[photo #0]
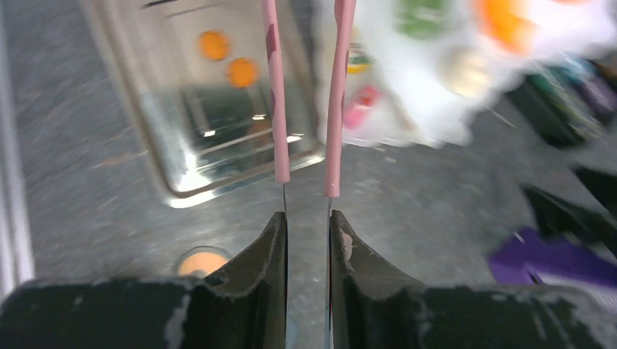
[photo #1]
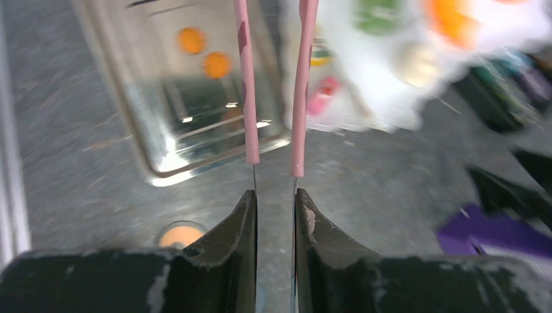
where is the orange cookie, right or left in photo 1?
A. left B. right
A
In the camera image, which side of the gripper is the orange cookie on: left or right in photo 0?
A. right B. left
B
